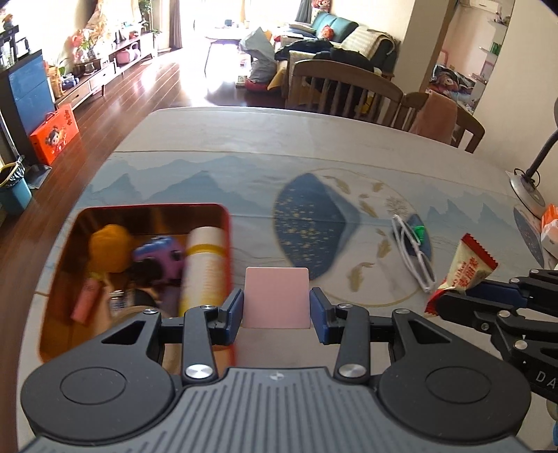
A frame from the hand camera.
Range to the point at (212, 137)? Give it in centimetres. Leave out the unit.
45.6

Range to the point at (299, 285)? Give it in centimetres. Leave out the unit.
15.4

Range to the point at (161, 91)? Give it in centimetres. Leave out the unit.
234.1

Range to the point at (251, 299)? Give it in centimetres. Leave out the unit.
14.7

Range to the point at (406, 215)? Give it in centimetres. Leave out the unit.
38.8

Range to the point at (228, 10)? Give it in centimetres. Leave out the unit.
313.8

